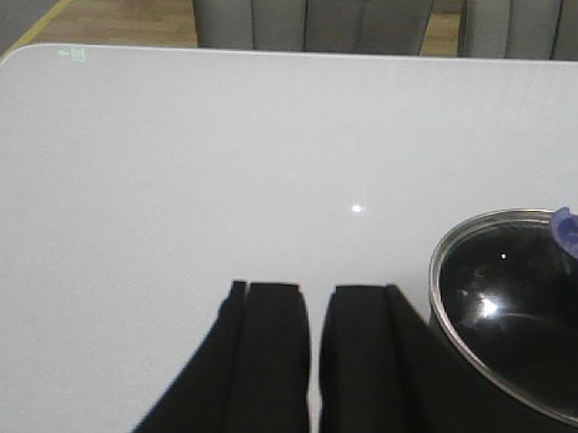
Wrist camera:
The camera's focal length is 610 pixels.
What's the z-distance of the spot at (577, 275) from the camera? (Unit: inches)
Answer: In this image, the depth of the spot at (577, 275) is roughly 12.7in.
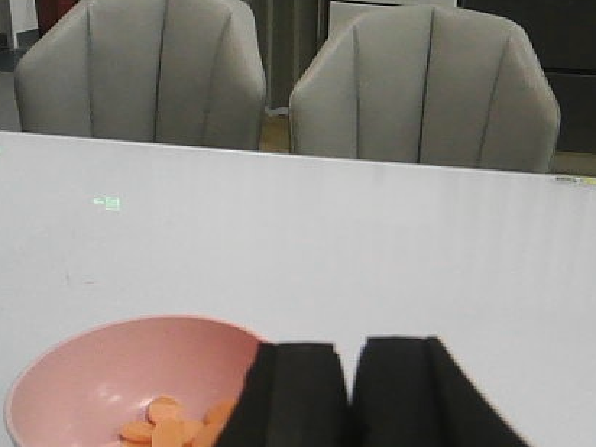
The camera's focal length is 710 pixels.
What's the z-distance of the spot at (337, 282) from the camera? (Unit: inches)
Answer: In this image, the depth of the spot at (337, 282) is roughly 23.6in.
